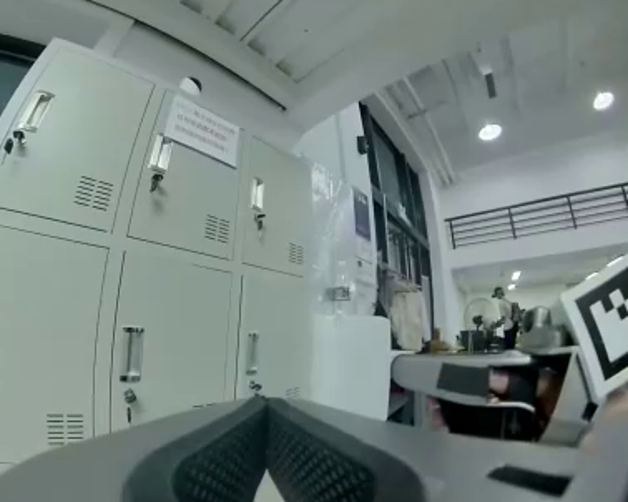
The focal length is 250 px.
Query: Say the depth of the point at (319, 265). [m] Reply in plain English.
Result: From where the picture was taken, the point at (319, 265) is about 0.99 meters away.
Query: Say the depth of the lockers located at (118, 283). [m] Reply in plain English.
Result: From where the picture was taken, the lockers located at (118, 283) is about 0.38 meters away.
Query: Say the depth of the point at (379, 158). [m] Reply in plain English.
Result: From where the picture was taken, the point at (379, 158) is about 4.28 meters away.
